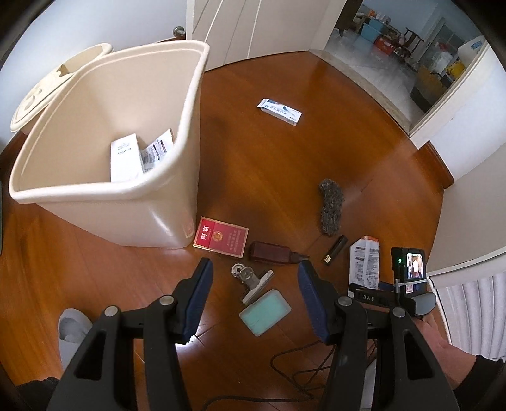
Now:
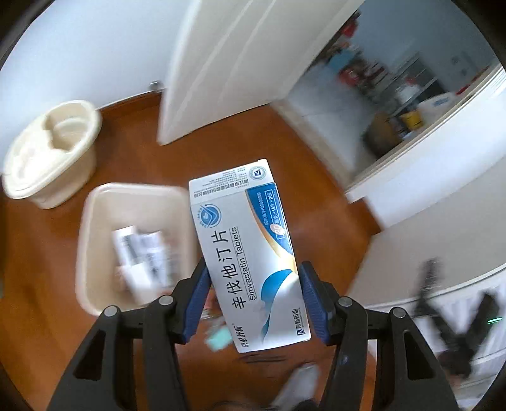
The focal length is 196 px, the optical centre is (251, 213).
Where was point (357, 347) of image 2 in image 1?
on the gripper
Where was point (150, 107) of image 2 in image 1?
hidden
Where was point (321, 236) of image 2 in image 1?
[393, 179]
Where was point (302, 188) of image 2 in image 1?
[360, 123]
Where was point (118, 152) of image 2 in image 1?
hidden
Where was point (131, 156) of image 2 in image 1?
hidden
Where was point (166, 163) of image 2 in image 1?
hidden
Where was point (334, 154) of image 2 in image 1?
[388, 101]
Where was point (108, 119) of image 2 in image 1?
hidden
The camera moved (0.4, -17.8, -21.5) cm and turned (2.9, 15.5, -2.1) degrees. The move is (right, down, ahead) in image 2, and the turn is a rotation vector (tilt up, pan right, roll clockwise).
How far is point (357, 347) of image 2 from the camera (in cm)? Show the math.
Match in image 1: it moves with the camera, so can't triangulate
Depth: about 4.5 cm
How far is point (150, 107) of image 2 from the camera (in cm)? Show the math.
Match in image 1: hidden, so can't triangulate
Depth: about 72.6 cm
